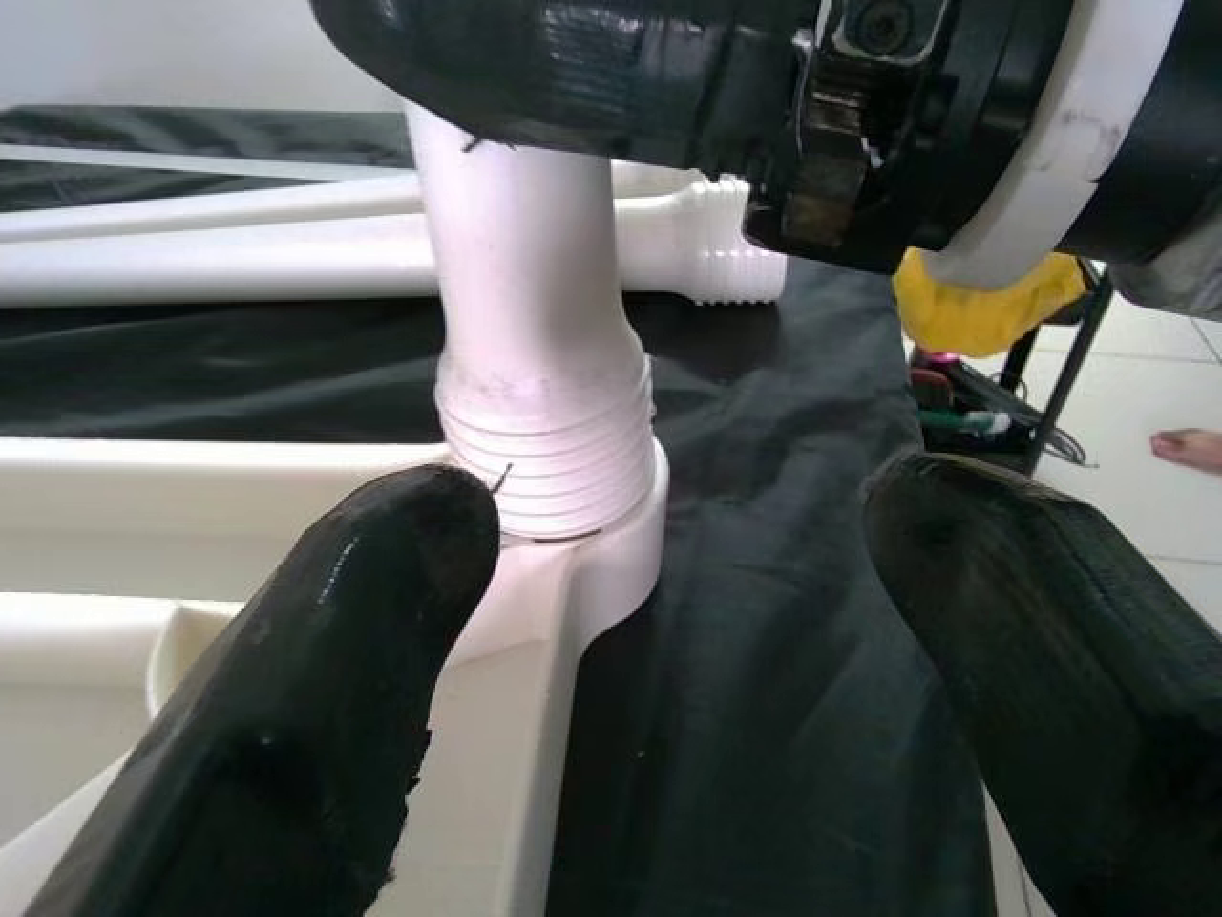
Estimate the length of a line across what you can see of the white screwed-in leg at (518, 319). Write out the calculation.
Physical size ≈ 4.2 cm
Edges: (448, 326), (621, 309)
Apparent size = √((621 − 448)² + (326 − 309)²) = 174 px
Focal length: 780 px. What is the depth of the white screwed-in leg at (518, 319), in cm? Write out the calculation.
Distance = focal length × physical size ÷ apparent size = 780 × 4.2 ÷ 174 = 18.8 cm
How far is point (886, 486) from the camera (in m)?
0.096
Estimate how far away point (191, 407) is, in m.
0.338
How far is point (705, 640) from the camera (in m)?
0.232
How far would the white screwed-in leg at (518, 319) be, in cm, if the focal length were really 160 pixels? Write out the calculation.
Distance = focal length × physical size ÷ apparent size = 160 × 4.2 ÷ 174 = 3.9 cm
